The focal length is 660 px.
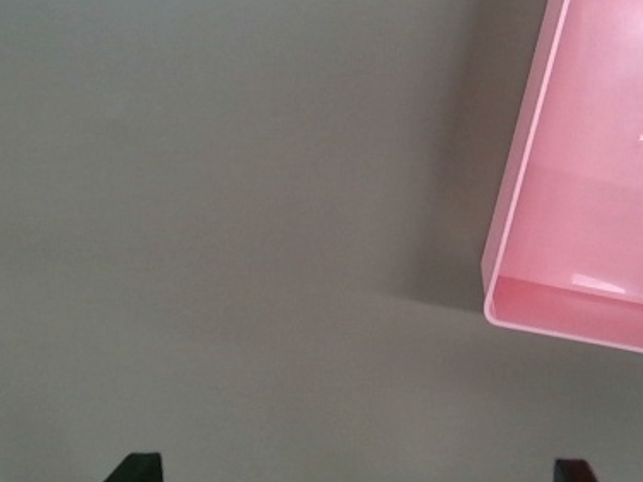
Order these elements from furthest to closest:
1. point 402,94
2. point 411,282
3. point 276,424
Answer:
point 276,424 > point 411,282 > point 402,94

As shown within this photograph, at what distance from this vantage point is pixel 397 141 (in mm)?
584

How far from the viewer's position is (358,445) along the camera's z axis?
0.674 meters

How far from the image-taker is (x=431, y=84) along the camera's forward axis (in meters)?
0.567

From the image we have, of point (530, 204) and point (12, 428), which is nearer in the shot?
point (530, 204)

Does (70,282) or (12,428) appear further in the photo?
(12,428)

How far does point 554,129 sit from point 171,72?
1.110 feet

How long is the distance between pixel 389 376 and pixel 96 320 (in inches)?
11.24

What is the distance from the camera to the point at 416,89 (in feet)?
1.869

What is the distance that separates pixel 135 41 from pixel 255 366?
31.7cm

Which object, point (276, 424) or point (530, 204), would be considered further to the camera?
point (276, 424)

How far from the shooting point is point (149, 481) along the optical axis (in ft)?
0.490

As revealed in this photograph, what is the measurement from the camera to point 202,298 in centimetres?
64.6

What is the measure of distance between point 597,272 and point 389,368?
220 millimetres

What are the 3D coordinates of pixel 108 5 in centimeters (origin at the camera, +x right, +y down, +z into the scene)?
(-17.8, -19.9, 58.0)

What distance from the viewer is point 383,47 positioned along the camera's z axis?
563 millimetres

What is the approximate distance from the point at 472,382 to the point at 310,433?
0.563 feet

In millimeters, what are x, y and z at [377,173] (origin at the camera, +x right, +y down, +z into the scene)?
(51, -61, 594)

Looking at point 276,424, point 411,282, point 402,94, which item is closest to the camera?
point 402,94

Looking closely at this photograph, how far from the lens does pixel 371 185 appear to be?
59.8 cm

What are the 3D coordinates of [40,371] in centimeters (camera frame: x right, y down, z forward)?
(-27.2, 12.8, 68.6)

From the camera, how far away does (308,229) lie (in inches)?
24.24

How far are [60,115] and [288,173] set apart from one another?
0.204 m
